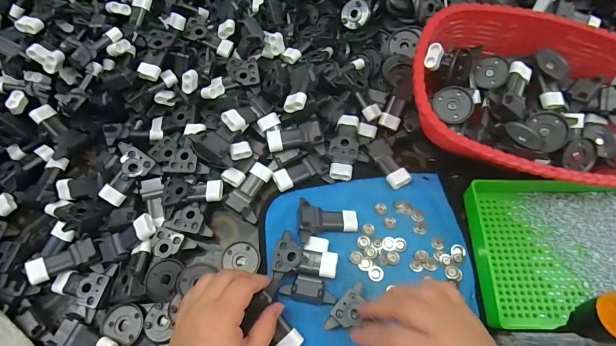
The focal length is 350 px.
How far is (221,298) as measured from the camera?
0.951ft

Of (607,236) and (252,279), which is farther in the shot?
(607,236)

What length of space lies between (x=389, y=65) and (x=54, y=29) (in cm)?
43.4

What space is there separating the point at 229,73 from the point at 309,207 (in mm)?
215

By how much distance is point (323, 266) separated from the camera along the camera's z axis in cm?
35.0

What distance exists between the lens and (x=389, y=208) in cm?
40.0

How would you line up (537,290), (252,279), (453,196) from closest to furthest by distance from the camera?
(252,279)
(537,290)
(453,196)

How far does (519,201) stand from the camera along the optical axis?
1.274 ft

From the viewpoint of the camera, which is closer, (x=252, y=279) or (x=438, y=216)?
(x=252, y=279)

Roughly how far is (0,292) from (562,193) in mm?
612

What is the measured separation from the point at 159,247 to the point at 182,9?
1.126 ft

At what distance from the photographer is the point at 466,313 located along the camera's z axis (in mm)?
277

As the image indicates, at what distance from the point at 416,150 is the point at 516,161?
0.409 ft

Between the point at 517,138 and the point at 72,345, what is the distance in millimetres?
500

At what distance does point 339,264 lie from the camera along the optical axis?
38.0 centimetres

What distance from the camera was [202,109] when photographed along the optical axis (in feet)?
1.467

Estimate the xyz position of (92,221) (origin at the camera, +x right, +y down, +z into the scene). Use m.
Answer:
(-0.242, 0.055, 0.393)

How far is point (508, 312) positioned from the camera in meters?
0.342

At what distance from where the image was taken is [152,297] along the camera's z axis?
1.173 ft

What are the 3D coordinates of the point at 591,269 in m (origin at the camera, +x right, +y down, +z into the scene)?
(0.285, 0.097, 0.352)

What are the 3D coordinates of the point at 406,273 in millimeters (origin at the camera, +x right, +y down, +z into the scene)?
(104, 106, 369)

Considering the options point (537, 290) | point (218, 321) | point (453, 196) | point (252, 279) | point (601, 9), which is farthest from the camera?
point (601, 9)

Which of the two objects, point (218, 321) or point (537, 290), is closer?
point (218, 321)
